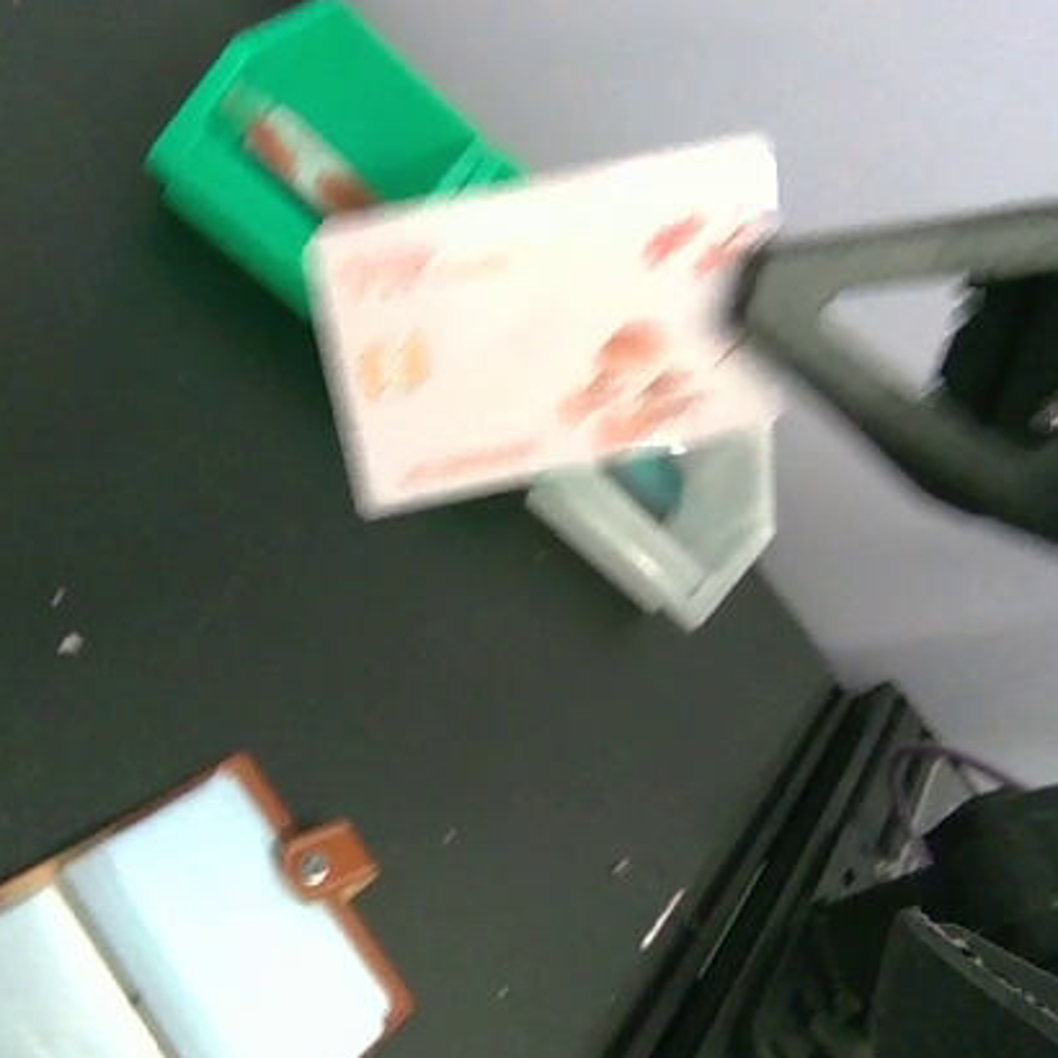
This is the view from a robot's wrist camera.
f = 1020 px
In real life, the card at (522,331) is about 0.079 metres long.
Measured across, the card at (522,331) comes to 0.054 metres.
